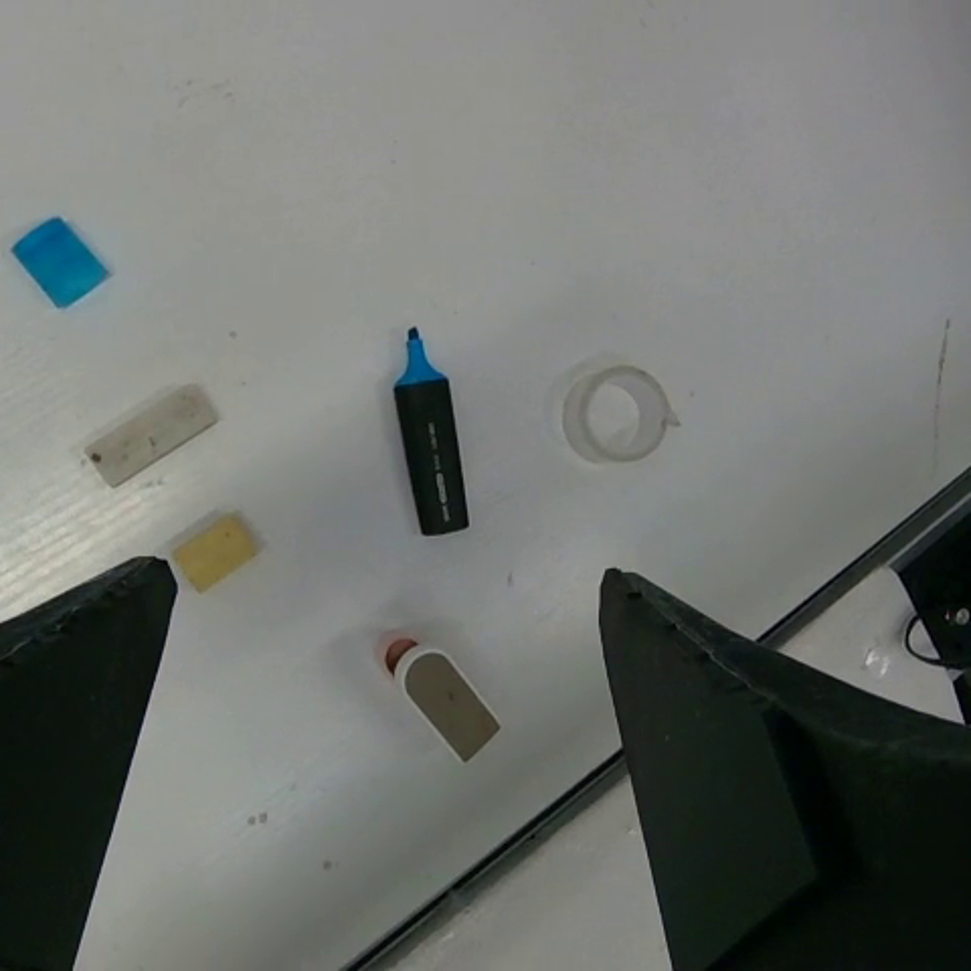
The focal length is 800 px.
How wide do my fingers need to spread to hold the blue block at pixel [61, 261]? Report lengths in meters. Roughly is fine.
0.03
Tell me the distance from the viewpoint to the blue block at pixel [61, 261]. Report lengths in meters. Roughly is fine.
0.34
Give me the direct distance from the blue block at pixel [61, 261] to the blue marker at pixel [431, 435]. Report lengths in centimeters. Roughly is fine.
18
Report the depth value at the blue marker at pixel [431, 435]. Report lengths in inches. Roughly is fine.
15
